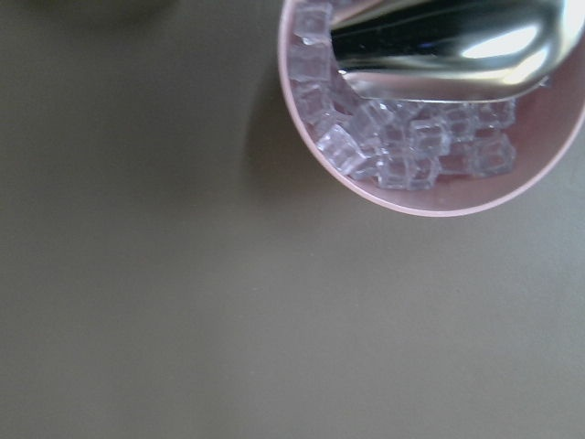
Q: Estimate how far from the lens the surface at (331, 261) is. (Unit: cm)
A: 35.4
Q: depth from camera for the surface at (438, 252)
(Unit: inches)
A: 14.3
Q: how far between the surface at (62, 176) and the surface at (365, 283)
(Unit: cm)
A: 25.8
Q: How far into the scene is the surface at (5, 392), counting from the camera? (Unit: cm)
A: 33.5
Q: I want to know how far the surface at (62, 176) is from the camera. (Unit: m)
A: 0.330
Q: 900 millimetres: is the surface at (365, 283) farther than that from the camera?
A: no
